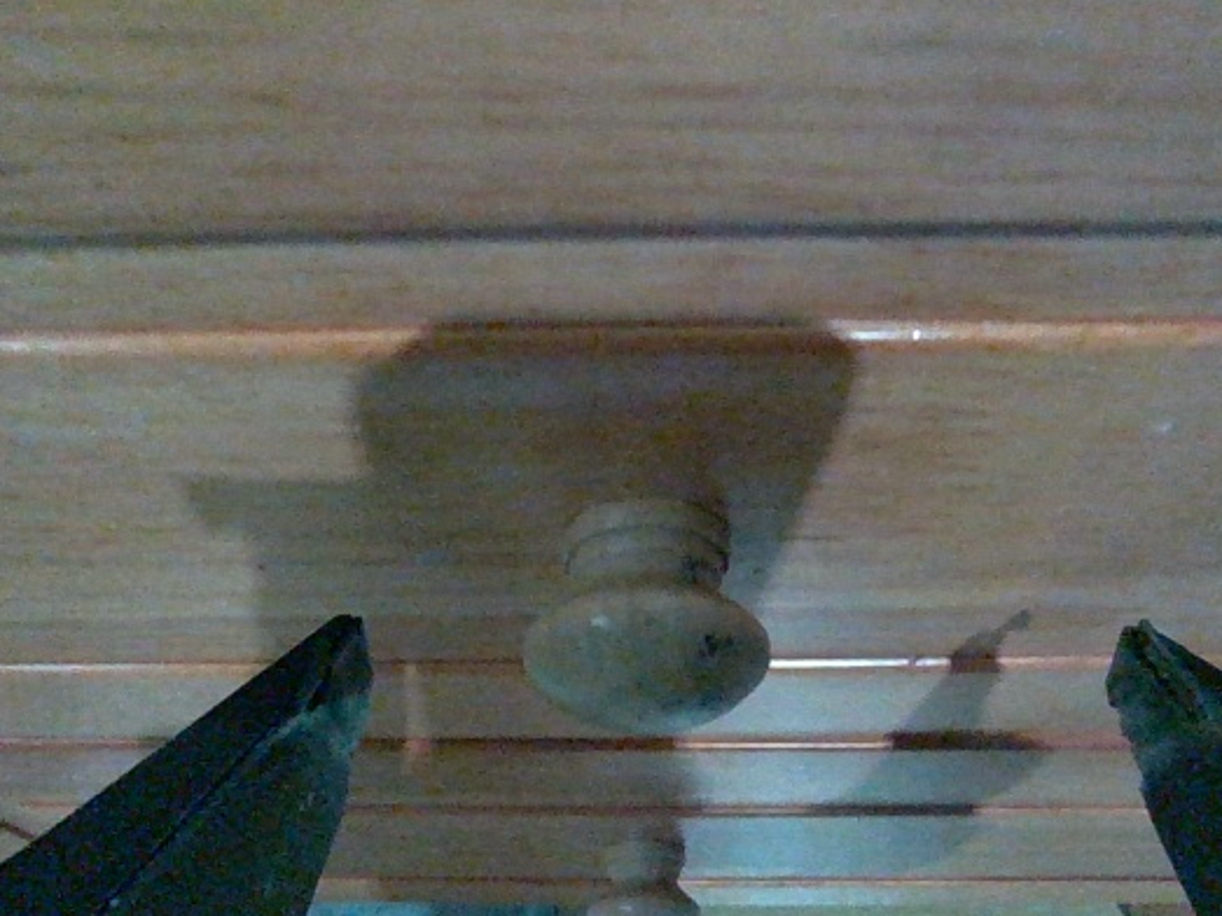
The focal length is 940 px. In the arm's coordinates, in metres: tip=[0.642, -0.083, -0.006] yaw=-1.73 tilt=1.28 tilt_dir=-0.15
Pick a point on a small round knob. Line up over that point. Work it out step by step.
Small round knob: pixel (646, 653)
Spot straight below the gripper: (735, 658)
Offset right in the picture ≈ -0.010 m
Offset up in the picture ≈ -0.009 m
Picture right, in the arm's axes = (cos(yaw), sin(yaw)) = (cos(-1.73), sin(-1.73)) = (-0.159, -0.987)
Picture up, in the arm's axes = (-sin(yaw), cos(yaw)) = (0.987, -0.159)
Move = offset right · picture right + offset up · picture up = -0.010 · (-0.159, -0.987) + (-0.009) · (0.987, -0.159) = (-0.007, 0.011) m
Goal = tip + move = (0.642, -0.083) + (-0.007, 0.011) = (0.635, -0.072) m
Distance to move = √((-0.007)² + 0.011²) = 0.013 m
Lined up to begin with (within 0.02 m)? 0.013 < 0.02, so yes
